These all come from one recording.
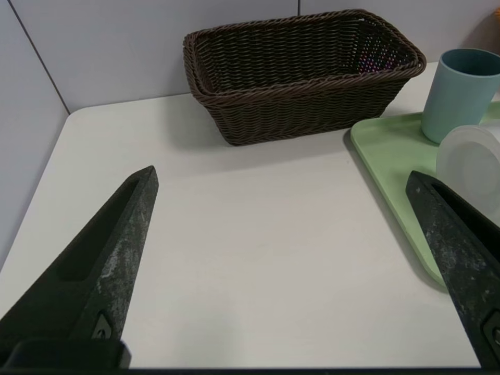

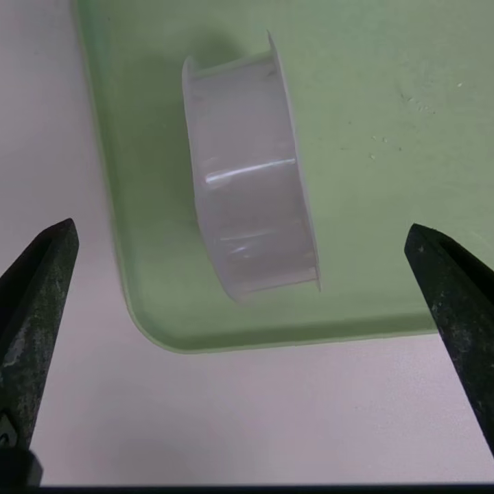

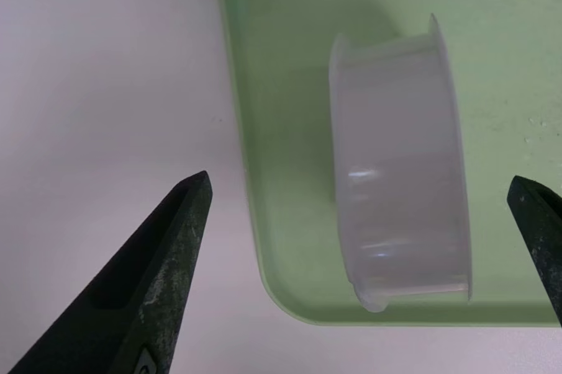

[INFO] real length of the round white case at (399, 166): 78mm.
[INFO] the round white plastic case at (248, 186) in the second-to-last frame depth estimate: 140mm.
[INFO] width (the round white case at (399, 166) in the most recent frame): 34mm.
